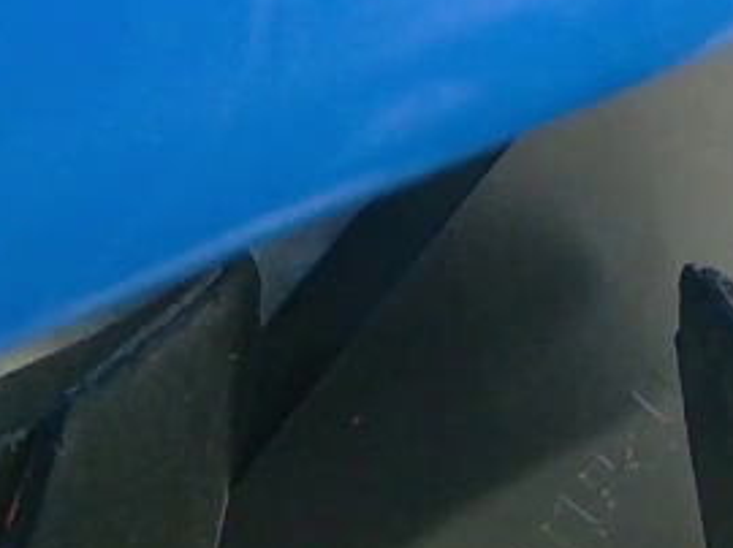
### Say the depth of the point at (595,533).
About 16.6 centimetres.

### I wonder if the point at (278,272) is further away from the camera than the point at (701,383). Yes or no?
yes

### Which one's further back, the point at (85,370) or the point at (473,229)?
The point at (473,229).

### Please tell me the depth of the point at (395,383) as seen from the camera.
I'd estimate 15.0 centimetres.

